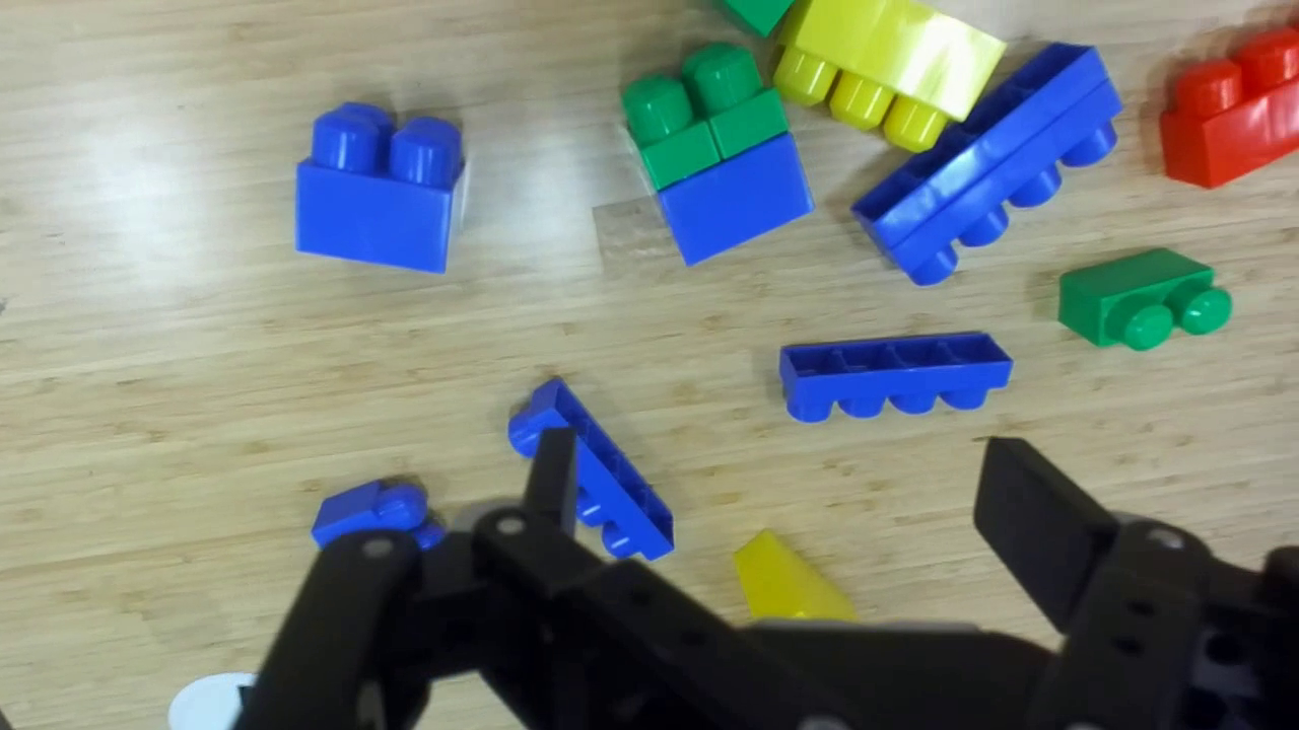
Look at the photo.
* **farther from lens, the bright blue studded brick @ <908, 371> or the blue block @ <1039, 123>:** the bright blue studded brick
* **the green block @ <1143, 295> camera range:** 16 in
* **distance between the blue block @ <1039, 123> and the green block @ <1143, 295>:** 5 in
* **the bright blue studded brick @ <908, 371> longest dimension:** 5 in
